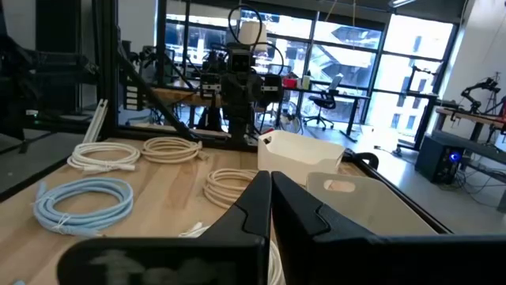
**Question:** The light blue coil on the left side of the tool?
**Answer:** Yes

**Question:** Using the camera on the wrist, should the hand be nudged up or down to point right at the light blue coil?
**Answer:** Shift down.

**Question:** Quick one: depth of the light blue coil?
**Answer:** 35.7 cm from the camera.

